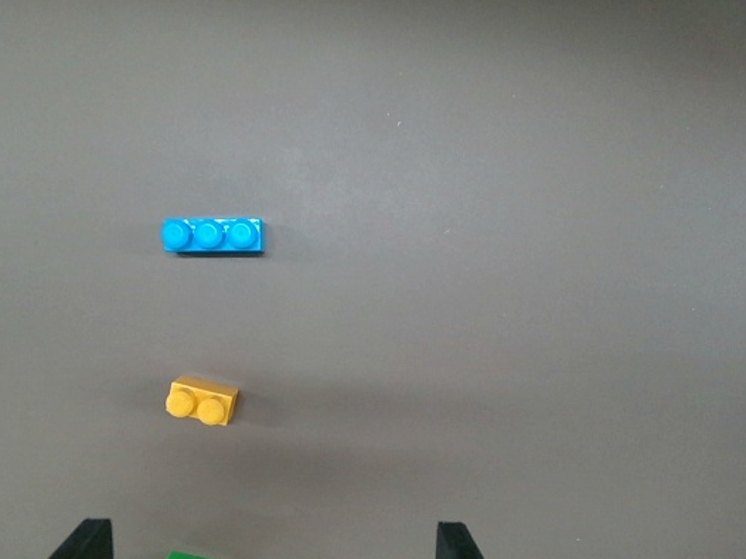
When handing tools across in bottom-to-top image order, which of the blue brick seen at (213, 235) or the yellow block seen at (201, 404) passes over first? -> The yellow block
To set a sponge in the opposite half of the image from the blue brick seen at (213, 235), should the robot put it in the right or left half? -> Right
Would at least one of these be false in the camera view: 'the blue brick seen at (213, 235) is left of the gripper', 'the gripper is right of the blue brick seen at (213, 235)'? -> No
